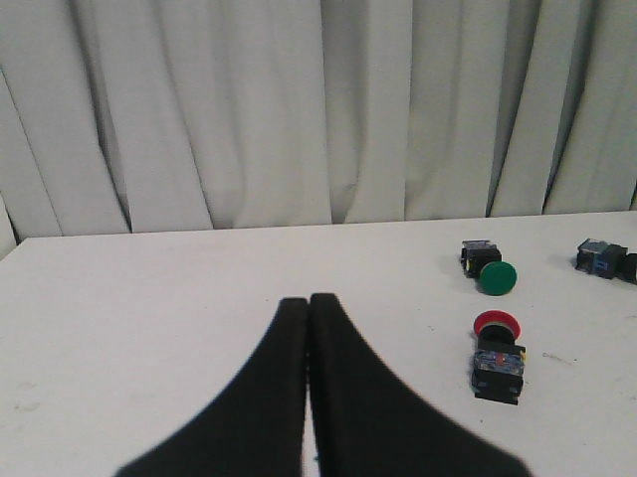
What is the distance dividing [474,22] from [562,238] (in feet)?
1.110

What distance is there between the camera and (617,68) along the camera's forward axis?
60.6cm

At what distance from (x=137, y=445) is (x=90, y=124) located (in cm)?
44.2

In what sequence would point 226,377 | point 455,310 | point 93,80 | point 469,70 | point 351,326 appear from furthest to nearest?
point 93,80
point 469,70
point 455,310
point 226,377
point 351,326

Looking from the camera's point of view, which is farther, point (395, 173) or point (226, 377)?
point (395, 173)

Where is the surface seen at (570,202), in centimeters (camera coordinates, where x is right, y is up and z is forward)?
(35.3, 2.0, 68.9)

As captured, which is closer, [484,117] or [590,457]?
[590,457]

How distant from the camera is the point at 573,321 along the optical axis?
52.1 centimetres

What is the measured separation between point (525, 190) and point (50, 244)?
2.284 ft

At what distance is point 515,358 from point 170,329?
13.63 inches

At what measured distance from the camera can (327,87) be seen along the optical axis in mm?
624

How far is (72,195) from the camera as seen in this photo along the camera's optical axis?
71.0 centimetres

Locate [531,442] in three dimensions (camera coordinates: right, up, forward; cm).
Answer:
(16.2, -17.2, 37.4)

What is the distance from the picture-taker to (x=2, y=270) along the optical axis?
670 millimetres

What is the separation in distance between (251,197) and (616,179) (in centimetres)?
50.4

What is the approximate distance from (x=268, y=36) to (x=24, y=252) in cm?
47.9

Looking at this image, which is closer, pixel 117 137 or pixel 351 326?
pixel 351 326

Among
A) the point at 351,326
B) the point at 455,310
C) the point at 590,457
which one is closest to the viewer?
the point at 351,326

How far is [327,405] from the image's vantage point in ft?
0.253

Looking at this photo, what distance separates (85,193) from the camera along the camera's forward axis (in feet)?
2.321

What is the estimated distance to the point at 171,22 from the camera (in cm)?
59.6

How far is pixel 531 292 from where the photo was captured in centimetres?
58.2

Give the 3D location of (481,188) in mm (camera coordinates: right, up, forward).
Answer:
(223, 39, 671)
